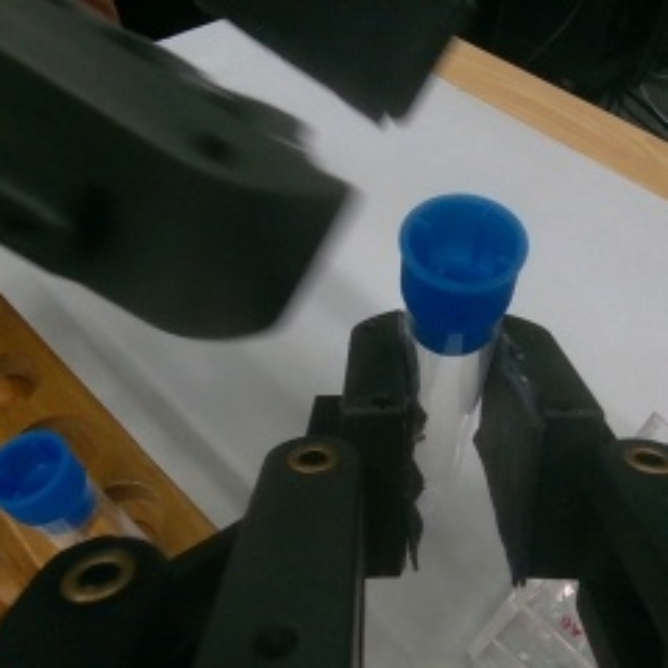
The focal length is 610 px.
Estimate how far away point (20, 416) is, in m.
0.164
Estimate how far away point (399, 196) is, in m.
0.371
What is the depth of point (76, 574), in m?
0.055
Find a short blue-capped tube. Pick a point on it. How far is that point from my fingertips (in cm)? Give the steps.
Where the fingertips would meet: at (433, 368), depth ≈ 11.2 cm
Short blue-capped tube: at (463, 235), depth ≈ 6.7 cm
Forward = object depth - fingertip depth = 6.7 - 11.2 = -4.5 cm
Right of the fingertips ≈ 0.0 cm
Down from the fingertips ≈ -1.7 cm
Distance = √(forward² + right² + down²) = √((-4.5)² + 0.0² + (-1.7)²) = 4.8 cm
